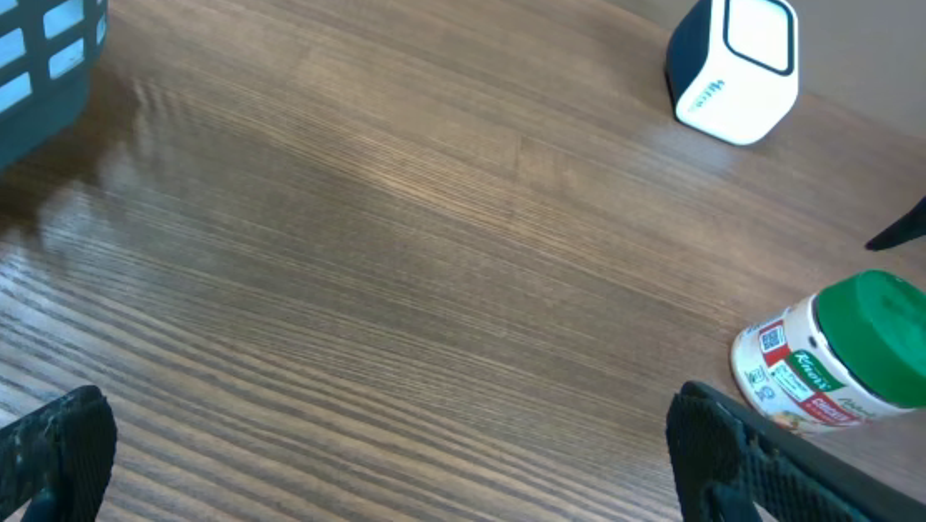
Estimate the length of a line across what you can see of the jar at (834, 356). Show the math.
Actual size ≈ 6.8 cm
Edge pixels: (819, 293), (852, 426)
Size in the image = √((852 − 819)² + (426 − 293)²) = 137 px
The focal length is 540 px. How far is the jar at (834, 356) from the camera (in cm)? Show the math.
Distance from the camera = focal length × actual size / size in the image = 540 × 6.8 / 137 = 26.8 cm
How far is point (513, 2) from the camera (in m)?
0.508
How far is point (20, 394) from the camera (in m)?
0.202
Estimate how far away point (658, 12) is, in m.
0.580
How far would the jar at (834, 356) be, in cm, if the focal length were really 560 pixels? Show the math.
Distance from the camera = focal length × actual size / size in the image = 560 × 6.8 / 137 = 27.8 cm
